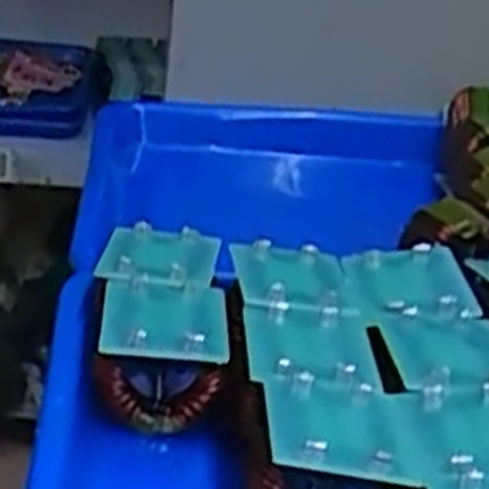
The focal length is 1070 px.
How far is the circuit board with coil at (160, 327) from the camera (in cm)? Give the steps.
Endpoints: (165, 231), (157, 433)
Physical size ≈ 7.9 cm
Apparent size = √((165 − 157)² + (433 − 231)²) = 202 px
Depth = focal length × physical size / apparent size = 1070 × 7.9 / 202 = 41.8 cm
